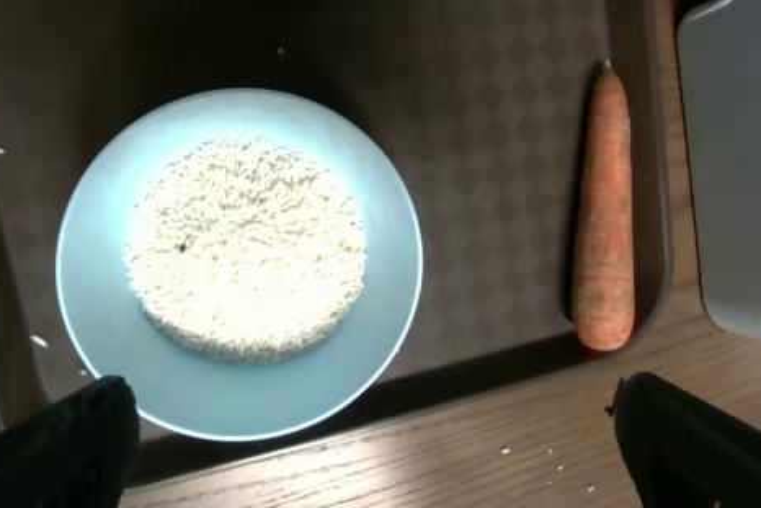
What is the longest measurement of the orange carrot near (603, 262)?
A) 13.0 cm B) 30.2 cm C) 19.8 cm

A

